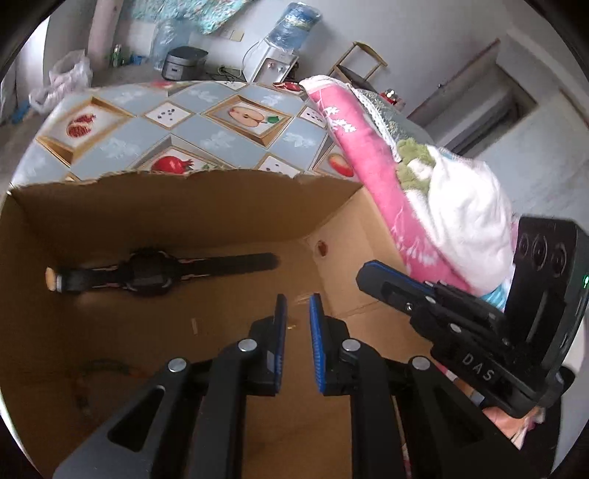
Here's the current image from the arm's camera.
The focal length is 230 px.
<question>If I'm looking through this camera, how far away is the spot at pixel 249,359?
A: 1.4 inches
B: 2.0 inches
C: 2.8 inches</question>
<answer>C</answer>
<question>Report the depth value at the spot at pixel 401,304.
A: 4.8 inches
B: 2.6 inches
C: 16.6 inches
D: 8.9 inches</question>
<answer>A</answer>
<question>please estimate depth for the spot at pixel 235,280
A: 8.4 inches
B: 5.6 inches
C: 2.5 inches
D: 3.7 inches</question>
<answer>A</answer>
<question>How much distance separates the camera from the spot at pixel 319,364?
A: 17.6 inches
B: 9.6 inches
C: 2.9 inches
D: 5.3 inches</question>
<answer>C</answer>
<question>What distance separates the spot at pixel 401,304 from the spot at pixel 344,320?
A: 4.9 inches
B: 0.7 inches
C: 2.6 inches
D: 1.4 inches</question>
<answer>A</answer>
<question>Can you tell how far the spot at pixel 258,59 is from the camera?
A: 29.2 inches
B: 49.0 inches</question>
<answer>B</answer>
